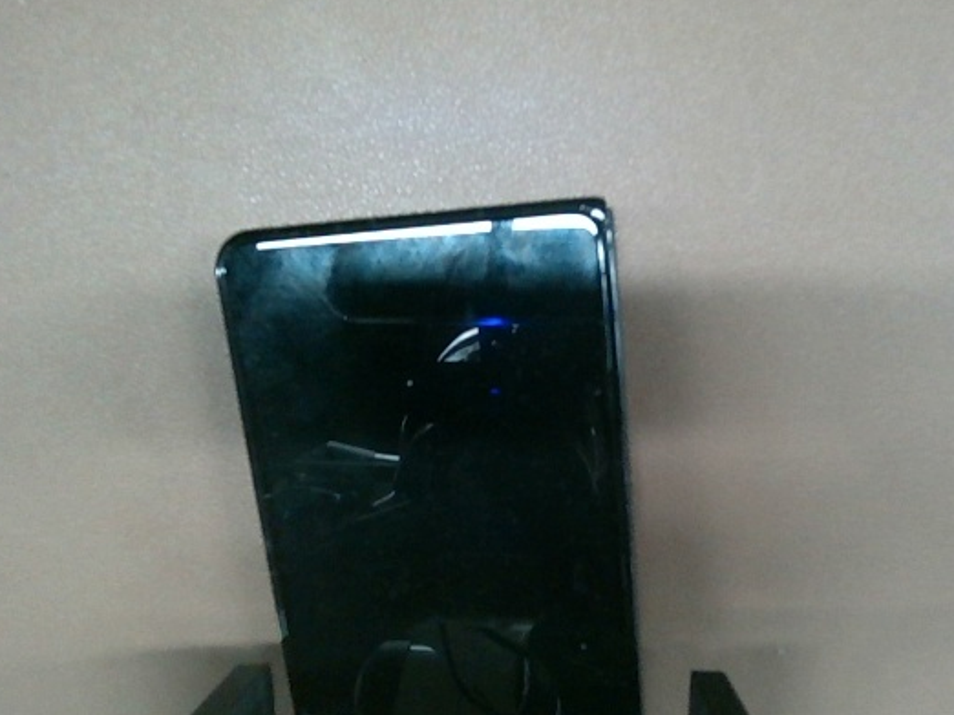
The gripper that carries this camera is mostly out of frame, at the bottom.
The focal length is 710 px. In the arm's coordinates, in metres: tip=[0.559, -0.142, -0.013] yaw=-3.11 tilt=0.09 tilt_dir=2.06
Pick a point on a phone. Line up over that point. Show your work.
Phone: pixel (426, 361)
Going straight down, the gripper lands at: (488, 686)
Offset right in the image ≈ -0.009 m
Offset up in the image ≈ 0.078 m
Image right, in the arm's axes = (cos(yaw), sin(yaw)) = (cos(-3.11), sin(-3.11)) = (-1.000, -0.032)
Image up, in the arm's axes = (-sin(yaw), cos(yaw)) = (0.032, -1.000)
Move = offset right * image right + offset up * image up = -0.009 * (-1.000, -0.032) + 0.078 * (0.032, -1.000) = (0.011, -0.078) m
Target = tip + move = (0.559, -0.142) + (0.011, -0.078) = (0.570, -0.220) m
Length of the move = sqrt(0.011^2 + (-0.078)^2) = 0.079 m
Lined up before the move (within 0.02 m)? 0.079 >= 0.02, so no
